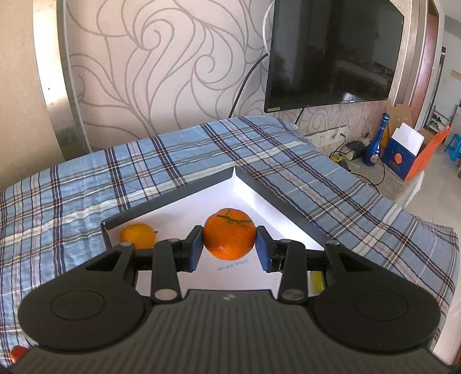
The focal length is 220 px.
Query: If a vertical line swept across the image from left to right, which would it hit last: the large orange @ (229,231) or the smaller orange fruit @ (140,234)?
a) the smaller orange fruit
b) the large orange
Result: b
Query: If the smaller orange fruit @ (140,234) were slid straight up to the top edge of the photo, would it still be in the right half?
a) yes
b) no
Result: b
